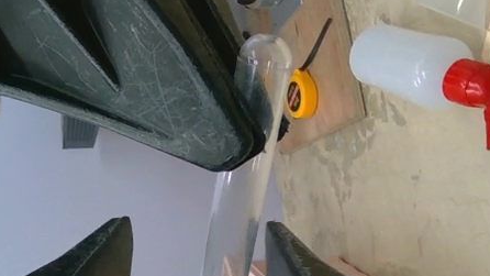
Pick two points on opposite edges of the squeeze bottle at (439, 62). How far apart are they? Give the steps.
Physical size ≈ 5.6 cm
Edges: (418, 103), (453, 38)
Size in the image = sqrt((453 - 418)^2 + (103 - 38)^2) = 74 px
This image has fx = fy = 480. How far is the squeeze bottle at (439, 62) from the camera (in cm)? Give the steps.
Distance from the camera = focal length * physical size / size in the image = 480 * 5.6 / 74 = 36.3 cm
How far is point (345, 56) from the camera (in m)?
0.540
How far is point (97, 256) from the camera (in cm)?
10.9
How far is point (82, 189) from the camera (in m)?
0.692
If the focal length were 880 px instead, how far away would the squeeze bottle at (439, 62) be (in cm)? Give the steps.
Distance from the camera = focal length * physical size / size in the image = 880 * 5.6 / 74 = 66.6 cm
